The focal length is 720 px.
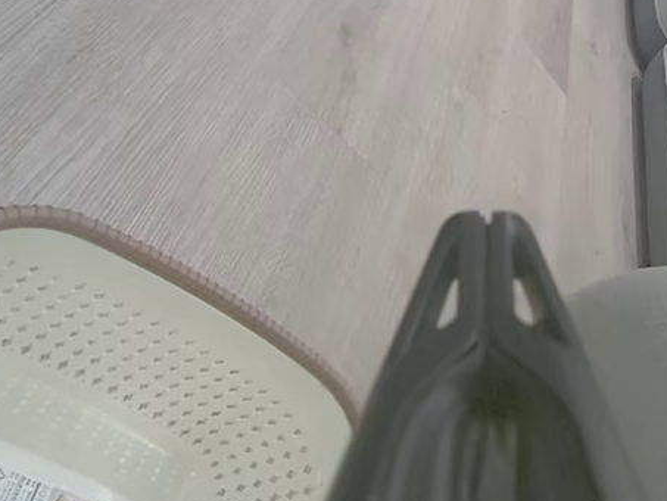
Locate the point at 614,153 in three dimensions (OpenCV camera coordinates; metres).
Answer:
(0.590, -0.199, 1.458)

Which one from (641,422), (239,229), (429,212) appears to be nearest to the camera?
(641,422)

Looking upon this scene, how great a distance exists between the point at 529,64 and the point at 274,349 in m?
0.979

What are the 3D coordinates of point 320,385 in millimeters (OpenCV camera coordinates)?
(-7, 87, 507)

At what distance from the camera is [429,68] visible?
1.032 metres

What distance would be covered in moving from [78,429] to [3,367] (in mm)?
63

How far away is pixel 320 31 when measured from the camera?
2.886 ft

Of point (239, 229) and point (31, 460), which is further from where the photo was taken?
point (239, 229)

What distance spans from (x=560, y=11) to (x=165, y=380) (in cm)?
131.0

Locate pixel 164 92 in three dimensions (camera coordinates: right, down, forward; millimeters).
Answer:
(-151, -145, 690)

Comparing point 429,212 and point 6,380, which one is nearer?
point 6,380

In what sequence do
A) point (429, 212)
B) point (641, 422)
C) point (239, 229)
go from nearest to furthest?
point (641, 422) → point (239, 229) → point (429, 212)

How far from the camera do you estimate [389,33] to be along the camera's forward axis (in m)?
0.984

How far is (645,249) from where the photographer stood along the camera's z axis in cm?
140.2

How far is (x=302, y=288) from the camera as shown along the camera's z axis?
0.729 m

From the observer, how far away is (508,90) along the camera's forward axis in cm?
119.6

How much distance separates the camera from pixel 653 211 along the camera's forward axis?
138.6 cm

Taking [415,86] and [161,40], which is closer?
[161,40]

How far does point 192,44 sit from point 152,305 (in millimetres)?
348

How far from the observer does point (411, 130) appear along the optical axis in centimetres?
94.3

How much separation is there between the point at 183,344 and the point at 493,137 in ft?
2.390

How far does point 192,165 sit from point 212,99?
0.082 metres

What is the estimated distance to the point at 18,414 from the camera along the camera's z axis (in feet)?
1.685
